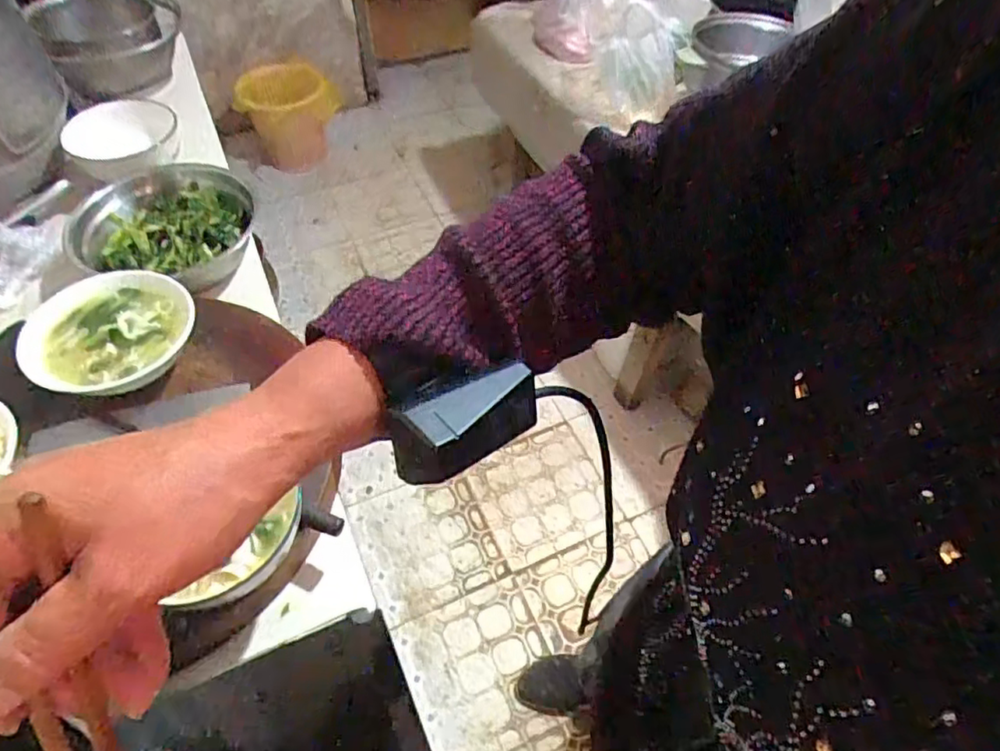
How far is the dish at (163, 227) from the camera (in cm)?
74.2
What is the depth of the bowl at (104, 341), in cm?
59.6
